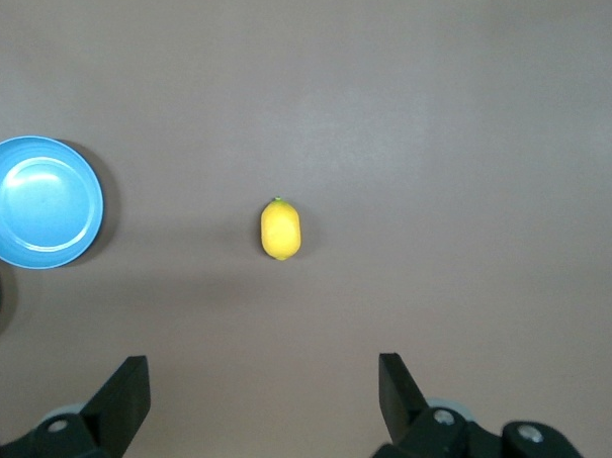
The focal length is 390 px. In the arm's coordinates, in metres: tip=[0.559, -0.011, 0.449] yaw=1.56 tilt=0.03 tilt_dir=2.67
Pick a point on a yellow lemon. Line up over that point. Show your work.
Yellow lemon: pixel (280, 217)
Spot straight below the gripper: (276, 235)
Gap right in the image ≈ 0.006 m
Gap up in the image ≈ 0.024 m
Image right, in the arm's axes = (cos(yaw), sin(yaw)) = (cos(1.56), sin(1.56)) = (0.011, 1.000)
Image up, in the arm's axes = (-sin(yaw), cos(yaw)) = (-1.000, 0.011)
Move = gap right × image right + gap up × image up = 0.006 × (0.011, 1.000) + 0.024 × (-1.000, 0.011) = (-0.024, 0.006) m
Target = tip + move = (0.559, -0.011) + (-0.024, 0.006) = (0.535, -0.005) m
Distance to move = √((-0.024)² + 0.006²) = 0.025 m
Lined up before moving (within 0.02 m)? 0.025 ≥ 0.02, so no
